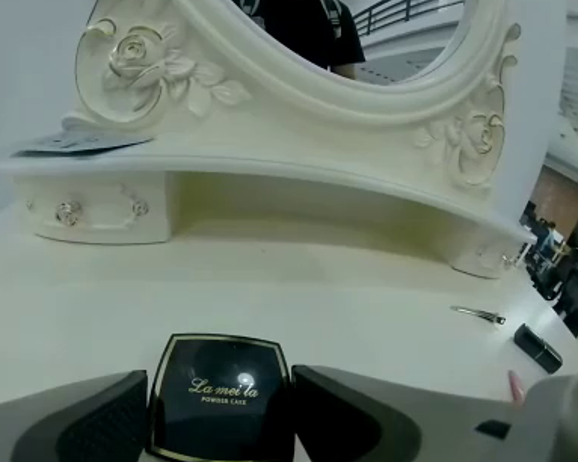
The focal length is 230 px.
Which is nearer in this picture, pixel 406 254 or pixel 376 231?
pixel 406 254

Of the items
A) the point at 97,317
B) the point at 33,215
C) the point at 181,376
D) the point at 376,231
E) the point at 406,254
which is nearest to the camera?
the point at 181,376

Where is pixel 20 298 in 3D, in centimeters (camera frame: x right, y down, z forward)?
(-20.1, 4.7, 9.1)

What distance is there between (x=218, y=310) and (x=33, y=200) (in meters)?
0.208

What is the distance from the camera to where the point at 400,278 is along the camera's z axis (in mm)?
264

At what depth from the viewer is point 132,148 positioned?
16.4cm

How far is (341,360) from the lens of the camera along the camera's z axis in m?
0.145

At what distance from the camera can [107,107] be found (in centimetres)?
20.6

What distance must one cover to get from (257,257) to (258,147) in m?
0.145

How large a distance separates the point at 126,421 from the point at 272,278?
6.41 inches

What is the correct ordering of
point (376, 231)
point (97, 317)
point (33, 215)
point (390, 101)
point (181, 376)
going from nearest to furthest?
1. point (181, 376)
2. point (97, 317)
3. point (33, 215)
4. point (390, 101)
5. point (376, 231)

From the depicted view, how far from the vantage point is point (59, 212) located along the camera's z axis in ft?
0.441

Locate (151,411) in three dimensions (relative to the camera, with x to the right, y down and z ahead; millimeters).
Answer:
(-53, 77, 67)

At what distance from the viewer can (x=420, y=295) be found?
0.799 feet

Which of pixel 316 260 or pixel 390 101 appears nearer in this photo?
pixel 316 260

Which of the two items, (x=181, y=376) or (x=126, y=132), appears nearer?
(x=181, y=376)

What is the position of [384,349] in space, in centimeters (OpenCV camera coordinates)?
(7.6, 8.5, 16.3)

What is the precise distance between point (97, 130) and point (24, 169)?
11.9 cm

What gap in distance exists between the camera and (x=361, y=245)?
1.018ft

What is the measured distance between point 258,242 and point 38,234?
253 mm

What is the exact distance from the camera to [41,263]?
0.418 feet

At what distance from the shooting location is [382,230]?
0.380 m

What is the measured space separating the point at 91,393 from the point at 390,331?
20.4cm
